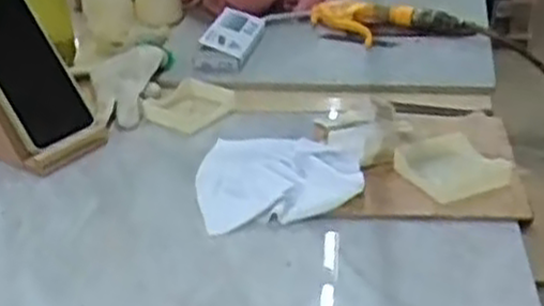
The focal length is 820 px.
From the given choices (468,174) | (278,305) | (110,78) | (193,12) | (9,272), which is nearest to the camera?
(278,305)

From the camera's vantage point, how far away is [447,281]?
600mm

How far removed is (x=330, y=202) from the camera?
2.224ft

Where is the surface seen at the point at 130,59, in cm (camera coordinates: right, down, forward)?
(-16.0, -10.5, 91.2)

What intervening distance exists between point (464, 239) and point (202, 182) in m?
0.231

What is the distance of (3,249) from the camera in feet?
2.187

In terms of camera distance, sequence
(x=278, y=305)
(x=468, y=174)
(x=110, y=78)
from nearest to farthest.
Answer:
(x=278, y=305) < (x=468, y=174) < (x=110, y=78)

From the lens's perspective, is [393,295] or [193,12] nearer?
[393,295]

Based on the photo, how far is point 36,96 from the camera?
0.796 m

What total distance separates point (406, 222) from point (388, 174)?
0.069 metres

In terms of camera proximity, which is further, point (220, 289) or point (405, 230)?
point (405, 230)

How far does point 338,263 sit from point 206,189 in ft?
0.529

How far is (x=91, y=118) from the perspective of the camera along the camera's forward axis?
83.0 centimetres

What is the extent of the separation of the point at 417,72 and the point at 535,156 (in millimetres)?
1560

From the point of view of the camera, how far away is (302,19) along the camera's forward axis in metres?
1.068

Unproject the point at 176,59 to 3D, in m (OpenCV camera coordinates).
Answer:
(-0.115, -0.112, 0.975)

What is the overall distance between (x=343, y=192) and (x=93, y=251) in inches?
8.31

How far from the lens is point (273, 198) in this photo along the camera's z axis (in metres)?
0.688

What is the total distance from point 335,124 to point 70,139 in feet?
0.862

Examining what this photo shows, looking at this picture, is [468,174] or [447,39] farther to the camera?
[447,39]

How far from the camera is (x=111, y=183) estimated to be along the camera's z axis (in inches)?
29.15

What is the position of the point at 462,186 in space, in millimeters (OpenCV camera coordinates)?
(161, 29, 700)

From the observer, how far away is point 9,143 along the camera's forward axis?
78.7cm
